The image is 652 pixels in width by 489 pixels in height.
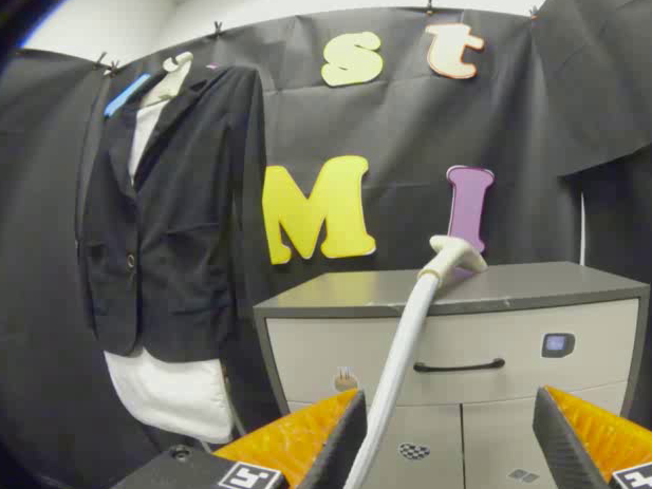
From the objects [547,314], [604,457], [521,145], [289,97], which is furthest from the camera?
[289,97]

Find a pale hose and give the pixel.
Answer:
(396, 374)

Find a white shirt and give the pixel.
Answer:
(177, 395)

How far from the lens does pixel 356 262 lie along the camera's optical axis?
938mm

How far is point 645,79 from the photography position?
1.150 ft

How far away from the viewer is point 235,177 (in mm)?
566

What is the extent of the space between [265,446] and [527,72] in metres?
1.173

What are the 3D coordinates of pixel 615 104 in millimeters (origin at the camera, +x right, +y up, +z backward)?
(560, 369, -462)

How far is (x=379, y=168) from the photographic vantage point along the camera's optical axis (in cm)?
92.4

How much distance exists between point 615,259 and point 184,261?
3.012 feet

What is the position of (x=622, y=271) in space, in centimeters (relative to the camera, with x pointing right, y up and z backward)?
(67.5, -6.8, -56.5)

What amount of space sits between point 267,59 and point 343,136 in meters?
0.476

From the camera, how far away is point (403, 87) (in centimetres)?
91.0

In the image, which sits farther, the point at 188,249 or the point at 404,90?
the point at 404,90

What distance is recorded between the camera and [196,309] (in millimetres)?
505

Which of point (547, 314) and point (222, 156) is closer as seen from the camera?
point (547, 314)

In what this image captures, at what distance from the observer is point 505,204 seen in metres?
0.883

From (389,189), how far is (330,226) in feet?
0.655

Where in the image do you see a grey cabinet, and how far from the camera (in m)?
[510, 356], 0.343 m

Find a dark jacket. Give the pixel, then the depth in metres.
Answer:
[167,224], 0.542 metres

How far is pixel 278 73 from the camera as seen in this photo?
3.246 ft
